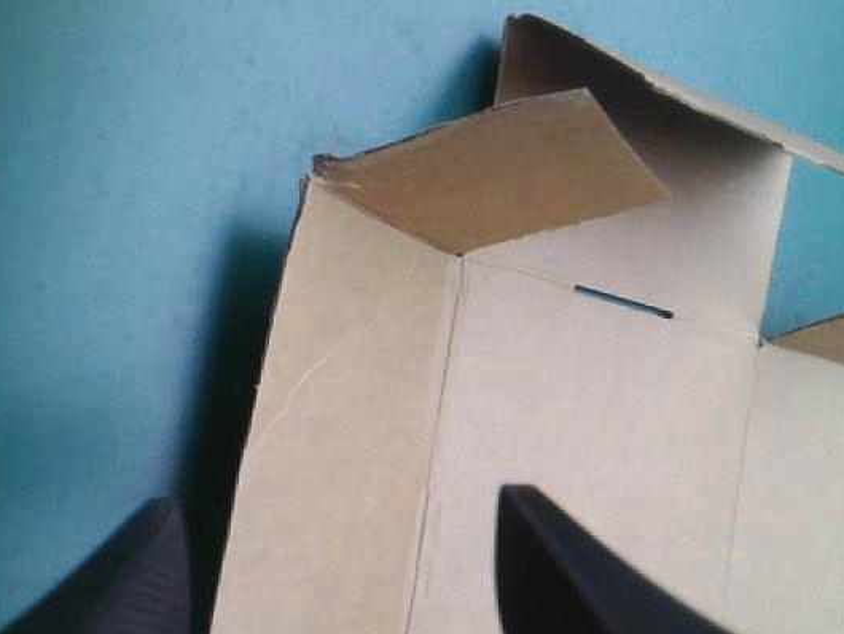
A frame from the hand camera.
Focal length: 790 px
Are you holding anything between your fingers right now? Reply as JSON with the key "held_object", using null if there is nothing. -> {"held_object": null}
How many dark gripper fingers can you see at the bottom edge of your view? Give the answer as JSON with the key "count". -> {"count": 2}
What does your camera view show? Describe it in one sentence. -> An open, partly unfolded brown cardboard box lies on a blue-teal surface, with two dark, blurry gripper fingers at the bottom of the view.
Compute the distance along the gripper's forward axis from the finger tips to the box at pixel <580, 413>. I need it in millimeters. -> 227 millimetres.
